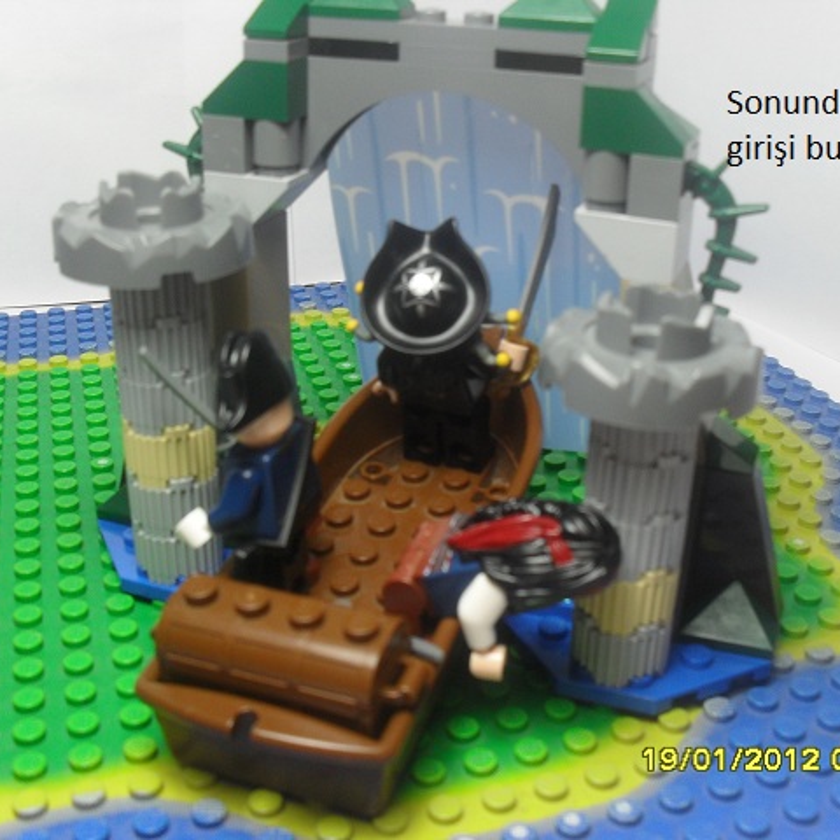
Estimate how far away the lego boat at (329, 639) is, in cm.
19.6
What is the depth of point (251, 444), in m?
0.163
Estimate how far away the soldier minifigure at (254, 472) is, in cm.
17.4
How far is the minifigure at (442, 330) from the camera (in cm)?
20.6
